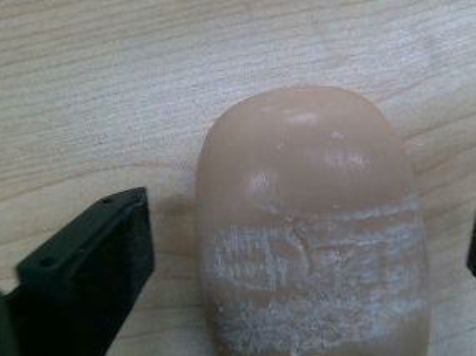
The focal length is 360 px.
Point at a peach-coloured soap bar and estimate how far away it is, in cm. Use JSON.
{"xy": [310, 229], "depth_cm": 7.9}
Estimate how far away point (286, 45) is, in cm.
10.4
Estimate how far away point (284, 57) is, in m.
0.104
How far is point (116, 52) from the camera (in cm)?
10.5
